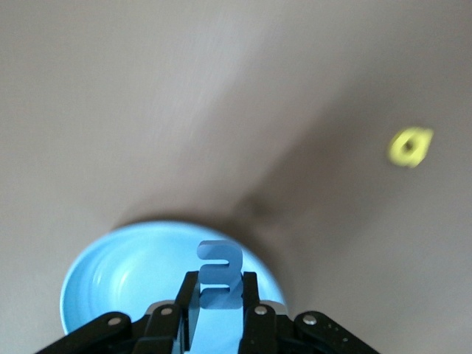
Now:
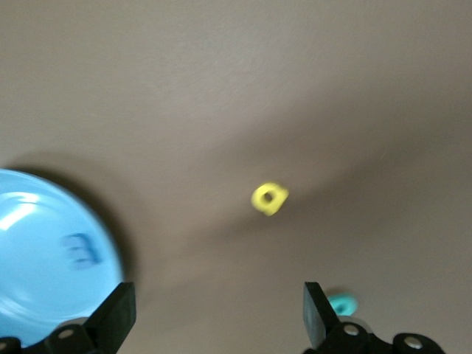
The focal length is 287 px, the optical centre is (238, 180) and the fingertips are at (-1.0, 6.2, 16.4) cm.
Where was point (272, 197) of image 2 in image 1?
[414, 143]
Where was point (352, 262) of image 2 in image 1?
out of view
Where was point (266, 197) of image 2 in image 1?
[407, 146]
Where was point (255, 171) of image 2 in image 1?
[383, 125]
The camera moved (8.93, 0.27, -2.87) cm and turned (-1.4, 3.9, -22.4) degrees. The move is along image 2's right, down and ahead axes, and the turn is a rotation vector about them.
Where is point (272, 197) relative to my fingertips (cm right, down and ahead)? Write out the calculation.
Match in image 1: (414, 143)
Lens distortion: small
With the camera's turn undone = (414, 143) rotated by (1.4, -3.9, 22.4) degrees = (391, 201)
Parallax in x = 391 - 272 = 119 px
Pixels from centre = 391 - 238 = 153 px
Depth = (focal length × move right - pixels from centre × move ahead) / parallax = (287 × 8.93 - 153 × (-2.87)) / 119 = (2562.91 - (-439.11)) / 119 = 3002.02 / 119 = 25.2 cm
Right of the camera = (x - centre x) × depth / focal length = (272 - 238) × 25.2 / 287 = 3.0 cm
Down from the camera = (y - centre y) × depth / focal length = (197 - 180) × 25.2 / 287 = 1.5 cm
From the fingertips = (right, down, depth) - fingertips = (3.0, 1.5, 25.2) - (-1.0, 6.2, 16.4) = (4.0, -4.7, 8.8) cm
Between the fingers? no
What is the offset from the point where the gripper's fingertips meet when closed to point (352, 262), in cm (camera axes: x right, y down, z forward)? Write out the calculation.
Match in image 1: out of view, so can't triangulate
Estimated depth ≈ 26.2 cm
Right of the camera ≈ 10.6 cm
Down from the camera ≈ 7.5 cm
From the fingertips = (right, down, depth) - fingertips = (10.6, 7.5, 26.2) - (-1.0, 6.2, 16.4) = (11.6, 1.3, 9.8) cm
Between the fingers? no
